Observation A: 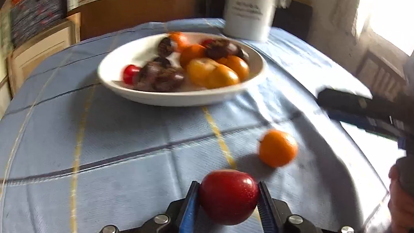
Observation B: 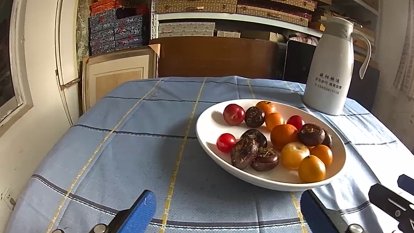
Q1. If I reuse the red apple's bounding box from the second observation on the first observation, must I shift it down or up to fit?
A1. down

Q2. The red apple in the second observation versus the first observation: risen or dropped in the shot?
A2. risen

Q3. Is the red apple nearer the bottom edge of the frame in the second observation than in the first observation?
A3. no

